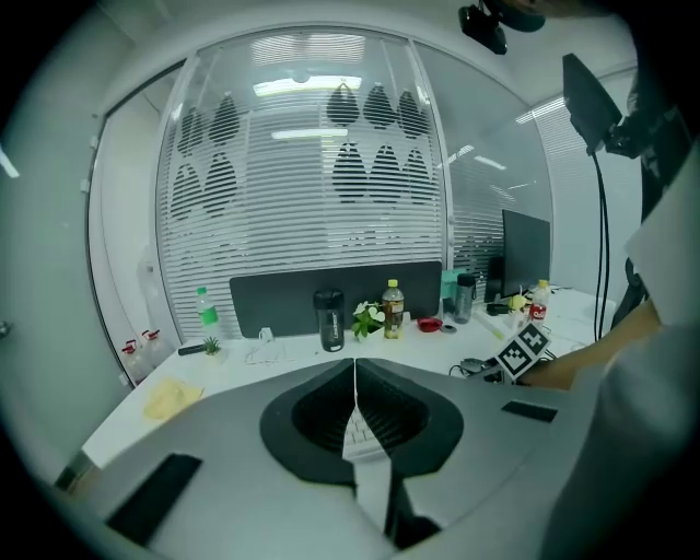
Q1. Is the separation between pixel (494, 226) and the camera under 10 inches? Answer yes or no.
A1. No

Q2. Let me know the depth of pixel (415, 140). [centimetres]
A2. 56.2 centimetres

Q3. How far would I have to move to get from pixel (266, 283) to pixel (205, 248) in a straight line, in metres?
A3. 0.308 metres

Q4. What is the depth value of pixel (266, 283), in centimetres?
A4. 51.1 centimetres

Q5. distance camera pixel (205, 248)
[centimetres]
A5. 50.6 centimetres

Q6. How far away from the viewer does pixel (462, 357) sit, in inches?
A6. 15.8 inches

